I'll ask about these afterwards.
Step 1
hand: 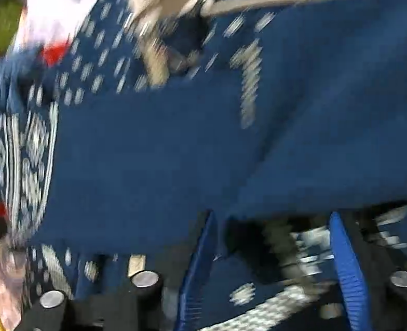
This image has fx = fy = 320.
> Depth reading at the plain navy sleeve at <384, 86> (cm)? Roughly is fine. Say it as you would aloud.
Fourteen centimetres
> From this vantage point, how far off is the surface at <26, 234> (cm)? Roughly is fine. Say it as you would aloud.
Thirty-one centimetres
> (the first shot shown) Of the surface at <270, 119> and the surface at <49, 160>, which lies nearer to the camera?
The surface at <270, 119>
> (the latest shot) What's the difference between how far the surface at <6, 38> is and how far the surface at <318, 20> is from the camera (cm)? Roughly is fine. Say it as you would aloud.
One hundred thirty centimetres
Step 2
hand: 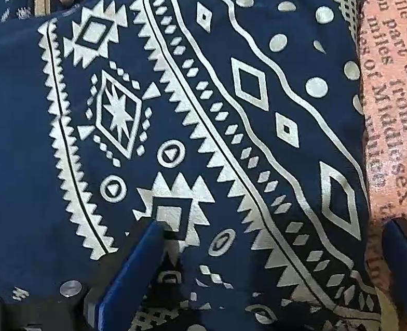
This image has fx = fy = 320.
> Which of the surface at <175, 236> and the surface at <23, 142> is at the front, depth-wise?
The surface at <175, 236>
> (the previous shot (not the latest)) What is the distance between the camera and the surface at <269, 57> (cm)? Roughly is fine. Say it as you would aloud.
Nineteen centimetres
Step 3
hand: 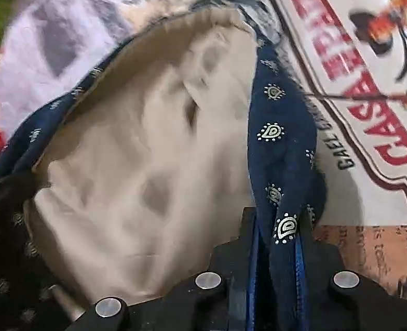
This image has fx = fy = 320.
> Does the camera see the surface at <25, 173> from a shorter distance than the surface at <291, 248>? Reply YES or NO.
NO
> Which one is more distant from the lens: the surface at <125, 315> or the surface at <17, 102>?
The surface at <17, 102>
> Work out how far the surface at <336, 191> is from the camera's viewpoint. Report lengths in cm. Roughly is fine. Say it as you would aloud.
Twenty centimetres
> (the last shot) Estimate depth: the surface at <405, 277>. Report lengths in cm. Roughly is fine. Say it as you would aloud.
Fifteen centimetres
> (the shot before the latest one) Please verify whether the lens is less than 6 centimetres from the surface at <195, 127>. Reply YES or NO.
NO
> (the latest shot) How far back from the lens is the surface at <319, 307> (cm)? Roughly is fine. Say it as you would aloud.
Seven centimetres
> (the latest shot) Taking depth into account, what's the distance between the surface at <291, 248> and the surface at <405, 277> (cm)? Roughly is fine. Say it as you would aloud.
Eleven centimetres
